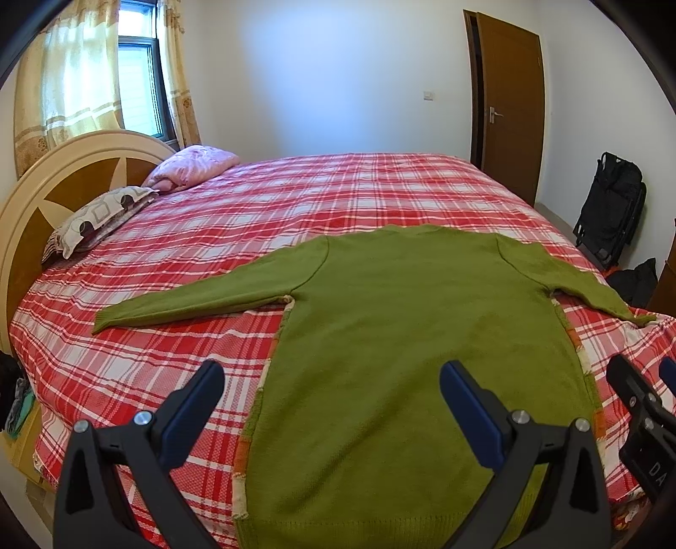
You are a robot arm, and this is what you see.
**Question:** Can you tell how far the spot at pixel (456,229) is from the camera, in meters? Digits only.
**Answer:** 0.446

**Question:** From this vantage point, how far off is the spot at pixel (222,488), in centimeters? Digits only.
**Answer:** 16.0

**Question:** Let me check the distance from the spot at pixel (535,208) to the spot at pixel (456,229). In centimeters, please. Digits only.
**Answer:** 258.4

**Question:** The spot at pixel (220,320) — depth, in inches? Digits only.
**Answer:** 12.7

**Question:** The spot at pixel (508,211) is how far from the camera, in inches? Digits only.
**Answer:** 21.1

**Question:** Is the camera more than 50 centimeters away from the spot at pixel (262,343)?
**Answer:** no

